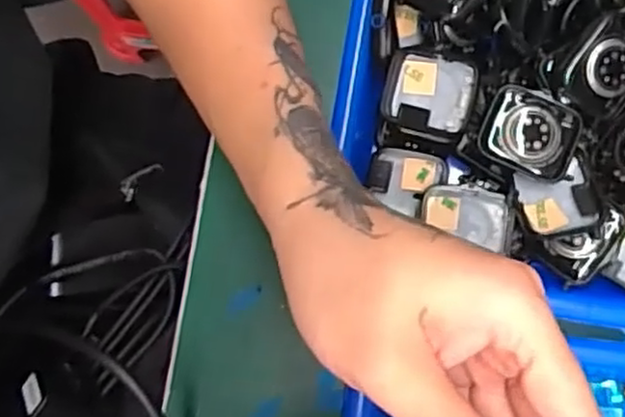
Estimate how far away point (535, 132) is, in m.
0.301
